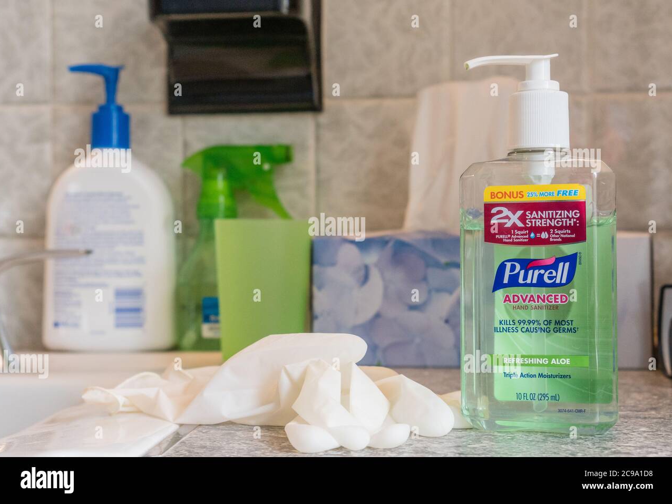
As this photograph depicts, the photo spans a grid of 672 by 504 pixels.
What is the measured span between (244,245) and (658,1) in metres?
0.56

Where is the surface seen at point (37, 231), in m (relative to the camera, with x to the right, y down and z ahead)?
(-0.39, -0.03, 0.82)

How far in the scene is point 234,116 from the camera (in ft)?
2.60

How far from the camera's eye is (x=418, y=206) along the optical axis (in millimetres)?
715

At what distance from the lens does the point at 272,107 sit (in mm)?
772

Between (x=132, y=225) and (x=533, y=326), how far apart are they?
516 millimetres

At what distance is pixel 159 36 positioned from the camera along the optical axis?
2.61 feet

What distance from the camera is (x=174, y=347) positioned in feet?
2.50

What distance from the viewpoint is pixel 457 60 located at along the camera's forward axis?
763 millimetres

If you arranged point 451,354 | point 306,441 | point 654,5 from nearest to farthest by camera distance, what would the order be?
1. point 306,441
2. point 451,354
3. point 654,5

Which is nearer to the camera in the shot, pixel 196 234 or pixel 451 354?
pixel 451 354

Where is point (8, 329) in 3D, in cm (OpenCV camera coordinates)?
(-42, 10, 82)

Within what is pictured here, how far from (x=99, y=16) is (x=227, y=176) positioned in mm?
274

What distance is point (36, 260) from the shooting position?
29.1 inches

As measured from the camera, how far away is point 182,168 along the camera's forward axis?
0.80 m

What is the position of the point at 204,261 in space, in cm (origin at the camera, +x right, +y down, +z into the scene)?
(-16, 1, 75)

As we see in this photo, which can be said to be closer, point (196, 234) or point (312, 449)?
point (312, 449)

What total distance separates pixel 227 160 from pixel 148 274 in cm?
17

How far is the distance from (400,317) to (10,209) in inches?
21.3

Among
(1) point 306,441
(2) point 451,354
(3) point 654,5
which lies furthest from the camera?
(3) point 654,5

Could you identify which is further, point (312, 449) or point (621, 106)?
point (621, 106)

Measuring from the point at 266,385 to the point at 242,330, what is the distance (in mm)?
212

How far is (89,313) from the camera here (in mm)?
745
